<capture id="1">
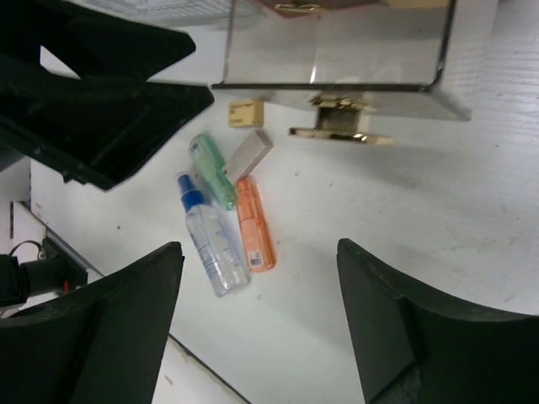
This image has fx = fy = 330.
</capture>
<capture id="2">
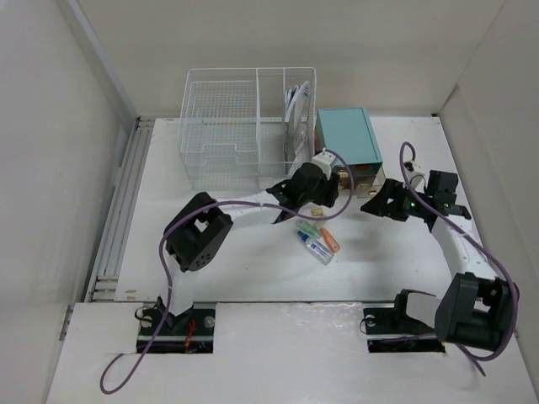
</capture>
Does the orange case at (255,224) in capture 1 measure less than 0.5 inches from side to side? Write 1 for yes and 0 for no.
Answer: 0
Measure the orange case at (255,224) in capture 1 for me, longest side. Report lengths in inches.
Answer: 3.4 inches
